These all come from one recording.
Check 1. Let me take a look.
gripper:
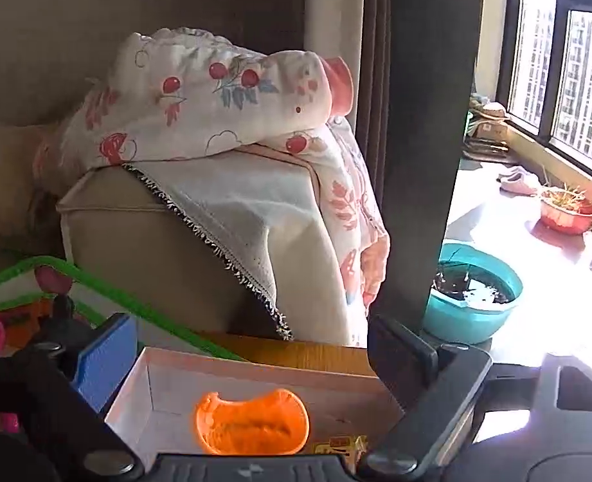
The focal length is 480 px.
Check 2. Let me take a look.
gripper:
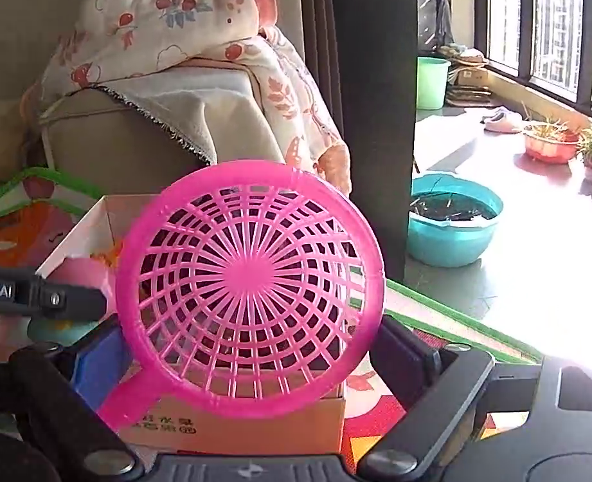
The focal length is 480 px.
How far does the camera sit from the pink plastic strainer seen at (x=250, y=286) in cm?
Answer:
About 12.5 centimetres
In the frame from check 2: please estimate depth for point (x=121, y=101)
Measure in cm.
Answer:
About 48.5 centimetres
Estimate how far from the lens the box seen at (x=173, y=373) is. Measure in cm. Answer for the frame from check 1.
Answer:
About 32.4 centimetres
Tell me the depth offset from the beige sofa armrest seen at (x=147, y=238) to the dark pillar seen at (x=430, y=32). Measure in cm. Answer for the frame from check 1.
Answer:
About 42.8 centimetres
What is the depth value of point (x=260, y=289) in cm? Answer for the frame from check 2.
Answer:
About 12.7 centimetres
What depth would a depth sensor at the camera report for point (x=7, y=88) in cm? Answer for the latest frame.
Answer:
About 99.4 centimetres
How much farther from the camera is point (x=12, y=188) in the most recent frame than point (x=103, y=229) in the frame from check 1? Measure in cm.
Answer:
9.3 centimetres
